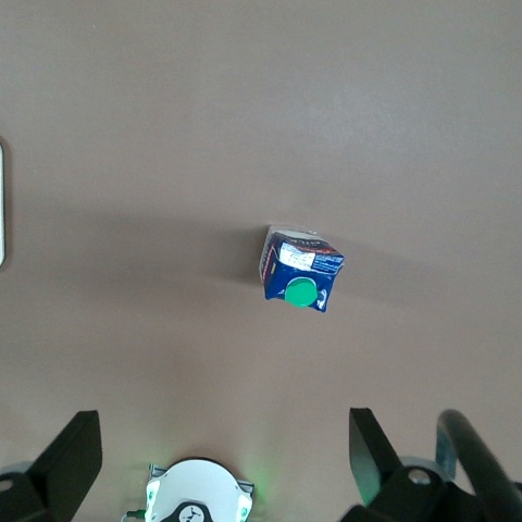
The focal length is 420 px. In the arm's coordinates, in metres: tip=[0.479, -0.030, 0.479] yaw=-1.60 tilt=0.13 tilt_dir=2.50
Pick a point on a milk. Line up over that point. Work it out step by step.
Milk: pixel (301, 270)
Where the gripper would land: (265, 232)
Error right in the picture ≈ 0.044 m
Error up in the picture ≈ -0.011 m
Picture right, in the arm's axes = (cos(yaw), sin(yaw)) = (cos(-1.60), sin(-1.60)) = (-0.029, -1.000)
Picture up, in the arm's axes = (-sin(yaw), cos(yaw)) = (1.000, -0.029)
Move = error right × picture right + error up × picture up = 0.044 × (-0.029, -1.000) + (-0.011) × (1.000, -0.029) = (-0.012, -0.044) m
Goal = tip + move = (0.479, -0.030) + (-0.012, -0.044) = (0.467, -0.074) m
Distance to move = √((-0.012)² + (-0.044)²) = 0.046 m
Lined up before the move (within 0.02 m)? 0.046 ≥ 0.02, so no
